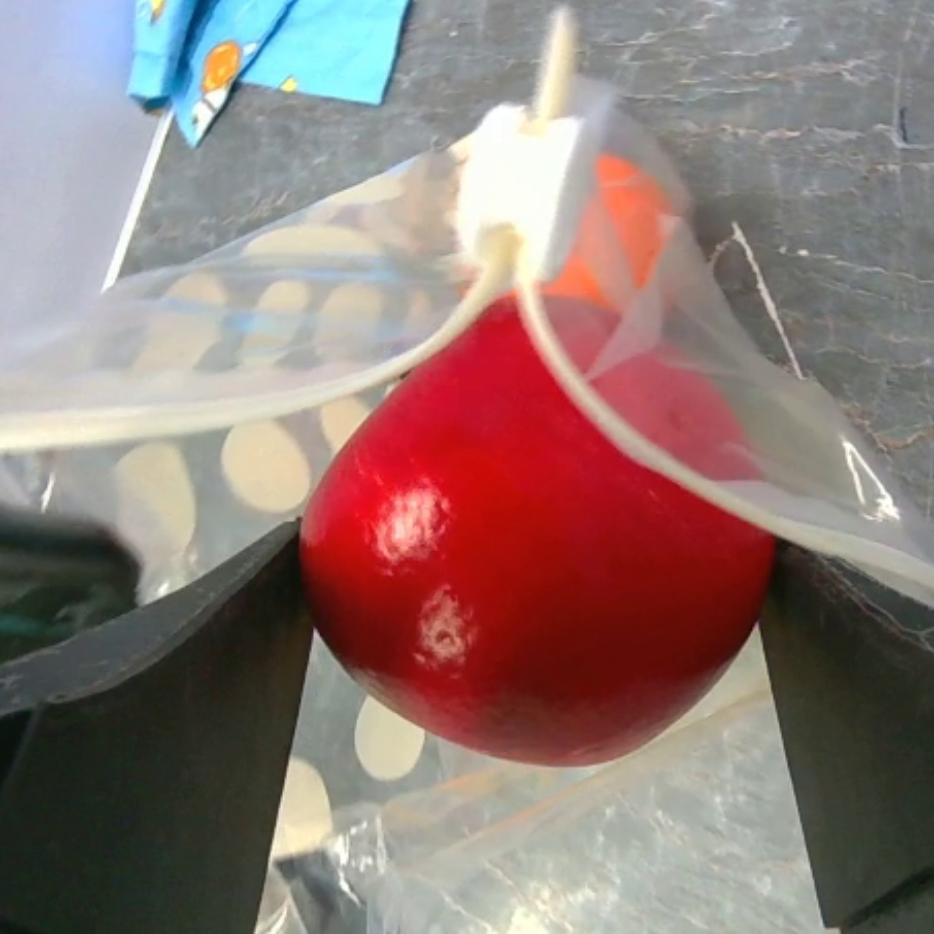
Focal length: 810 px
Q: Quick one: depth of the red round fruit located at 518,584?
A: The distance from the camera to the red round fruit located at 518,584 is 0.110 meters.
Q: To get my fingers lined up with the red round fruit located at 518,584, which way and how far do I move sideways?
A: The off-center distance of the red round fruit located at 518,584 from the gripper centerline is 0.002 meters left.
